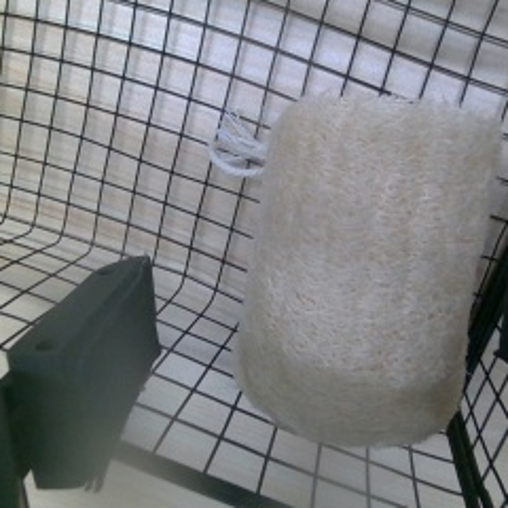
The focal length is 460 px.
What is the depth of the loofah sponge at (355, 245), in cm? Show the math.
Actual size ≈ 8.0 cm
Edges: (355, 96), (355, 445)
Size in the image = 445 - 96 = 349 px
Distance = focal length × actual size / size in the image = 460 × 8.0 / 349 = 10.5 cm
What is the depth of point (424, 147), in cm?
9.7
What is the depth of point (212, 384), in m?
0.19
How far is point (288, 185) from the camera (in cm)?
10.6
